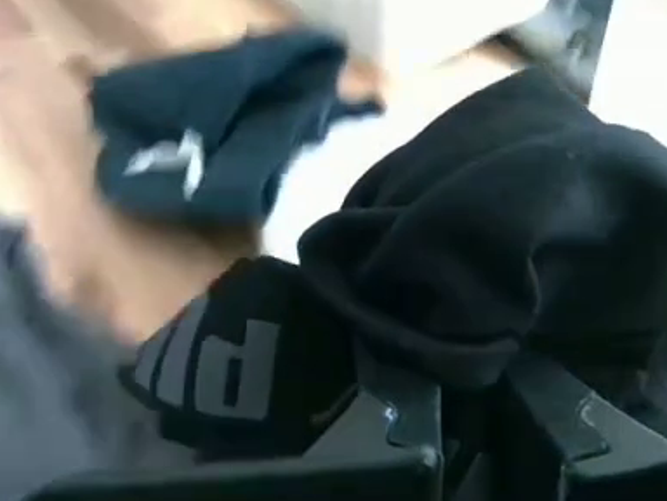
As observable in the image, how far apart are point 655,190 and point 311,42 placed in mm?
305

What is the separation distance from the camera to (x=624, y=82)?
0.24 meters

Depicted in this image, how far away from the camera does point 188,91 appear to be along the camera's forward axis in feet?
1.13

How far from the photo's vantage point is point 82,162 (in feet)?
1.27

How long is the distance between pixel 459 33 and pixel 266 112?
0.31 meters

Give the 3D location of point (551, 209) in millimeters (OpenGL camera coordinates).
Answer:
(35, 7, -87)

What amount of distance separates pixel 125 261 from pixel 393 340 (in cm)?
27.9

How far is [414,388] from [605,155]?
5.0cm

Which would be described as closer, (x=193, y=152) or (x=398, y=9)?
(x=193, y=152)

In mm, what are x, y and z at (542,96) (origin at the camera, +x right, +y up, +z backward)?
(45, 33, -115)

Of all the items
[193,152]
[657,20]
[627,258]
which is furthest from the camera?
[193,152]

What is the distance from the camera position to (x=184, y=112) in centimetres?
34.2

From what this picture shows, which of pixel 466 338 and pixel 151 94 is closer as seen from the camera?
pixel 466 338

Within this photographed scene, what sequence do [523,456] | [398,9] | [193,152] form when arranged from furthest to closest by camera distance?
[398,9] → [193,152] → [523,456]

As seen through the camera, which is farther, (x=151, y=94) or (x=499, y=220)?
(x=151, y=94)

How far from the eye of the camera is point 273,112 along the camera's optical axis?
352 millimetres

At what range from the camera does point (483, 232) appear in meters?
0.09

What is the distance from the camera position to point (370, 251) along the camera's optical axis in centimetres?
10.0

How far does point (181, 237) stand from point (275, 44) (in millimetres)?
130

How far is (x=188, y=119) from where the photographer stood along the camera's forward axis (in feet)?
1.12

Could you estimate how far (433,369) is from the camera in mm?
81

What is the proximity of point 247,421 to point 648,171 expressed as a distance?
0.09 meters

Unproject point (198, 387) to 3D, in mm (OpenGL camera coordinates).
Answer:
(-26, -27, -117)
